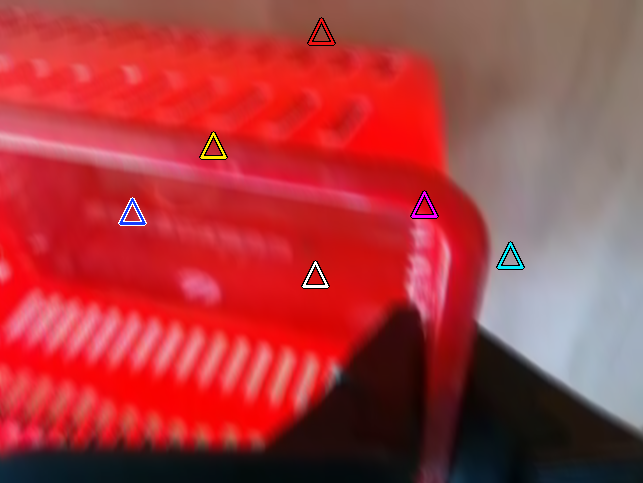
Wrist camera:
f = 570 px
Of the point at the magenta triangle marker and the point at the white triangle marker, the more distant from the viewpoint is the point at the white triangle marker.
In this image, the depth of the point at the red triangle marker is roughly 12.1 cm.
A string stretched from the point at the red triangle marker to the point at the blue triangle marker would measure 7.1 cm.
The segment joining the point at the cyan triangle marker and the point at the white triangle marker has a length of 5.1 cm.
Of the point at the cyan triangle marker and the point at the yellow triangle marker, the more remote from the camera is the point at the cyan triangle marker.
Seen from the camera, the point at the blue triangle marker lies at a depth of 15.5 cm.
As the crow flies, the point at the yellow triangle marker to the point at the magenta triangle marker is 2.5 cm.
